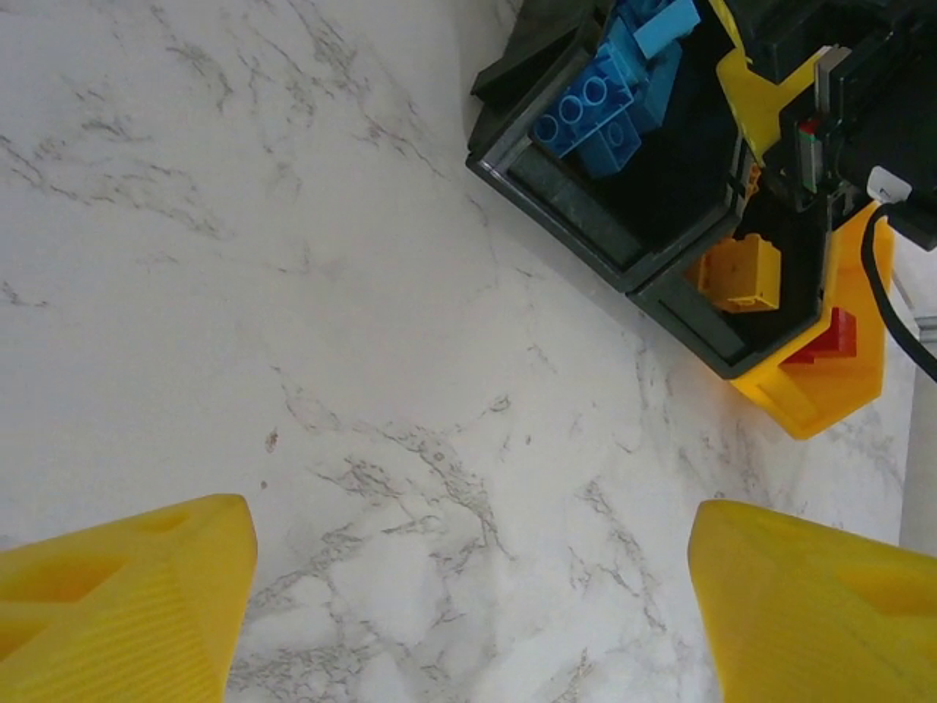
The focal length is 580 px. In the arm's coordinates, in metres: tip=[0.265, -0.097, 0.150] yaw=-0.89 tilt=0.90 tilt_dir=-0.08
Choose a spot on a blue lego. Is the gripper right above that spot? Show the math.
Blue lego: pixel (612, 145)
Going straight down, the gripper lands at: (214, 456)
Gap right in the picture ≈ 0.195 m
Gap up in the picture ≈ 0.163 m
Picture right, in the arm's axes = (cos(yaw), sin(yaw)) = (cos(-0.89), sin(-0.89)) = (0.629, -0.777)
Picture up, in the arm's axes = (-sin(yaw), cos(yaw)) = (0.777, 0.629)
Move = gap right · picture right + gap up · picture up = 0.195 · (0.629, -0.777) + 0.163 · (0.777, 0.629) = (0.249, -0.049) m
Goal = tip + move = (0.265, -0.097) + (0.249, -0.049) = (0.514, -0.146) m
Length of the move = √(0.249² + (-0.049)²) = 0.254 m
Lined up (within 0.02 m)? 0.254 ≥ 0.02, so no
